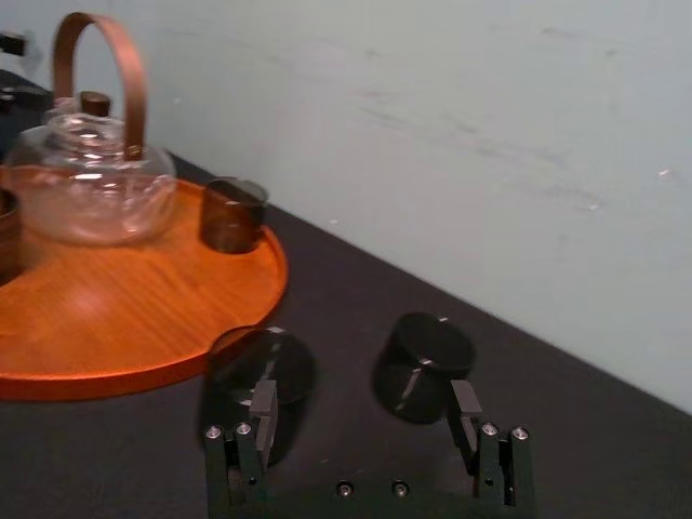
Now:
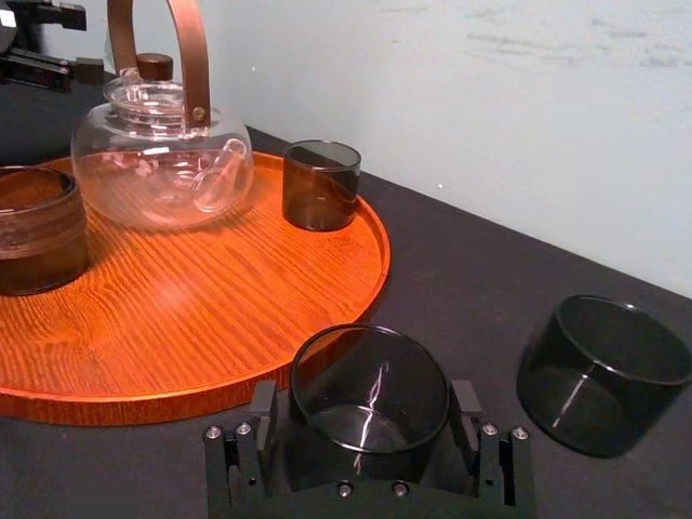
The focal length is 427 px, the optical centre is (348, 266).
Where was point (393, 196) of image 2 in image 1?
[294, 227]
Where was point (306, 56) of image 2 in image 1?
[227, 99]
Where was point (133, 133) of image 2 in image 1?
[67, 158]
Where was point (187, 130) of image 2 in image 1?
[121, 162]
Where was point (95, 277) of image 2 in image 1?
[27, 281]
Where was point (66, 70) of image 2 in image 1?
[9, 97]
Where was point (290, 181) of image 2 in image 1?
[207, 209]
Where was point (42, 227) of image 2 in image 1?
out of view
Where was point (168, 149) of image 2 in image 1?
[100, 176]
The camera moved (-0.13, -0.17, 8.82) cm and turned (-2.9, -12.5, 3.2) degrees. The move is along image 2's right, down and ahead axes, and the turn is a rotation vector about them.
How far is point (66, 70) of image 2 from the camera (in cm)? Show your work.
In image 1: (9, 97)
Lens distortion: small
Without the rotation = (9, 97) rotated by (2.9, 12.5, -3.2) degrees = (128, 111)
Shift in x = 128 - 66 = 62 px
Pixels from centre = 128 - 348 = -220 px
Depth = (focal length * move right - pixels from centre * move ahead) / shift = (427 * (-0.13) - (-220) * 8.82) / 62 = (-55.51 - (-1940.4)) / 62 = 1884.89 / 62 = 30.4 cm
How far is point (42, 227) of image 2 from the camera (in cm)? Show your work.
In image 1: out of view, so can't triangulate
Estimated depth ~ 24.5 cm
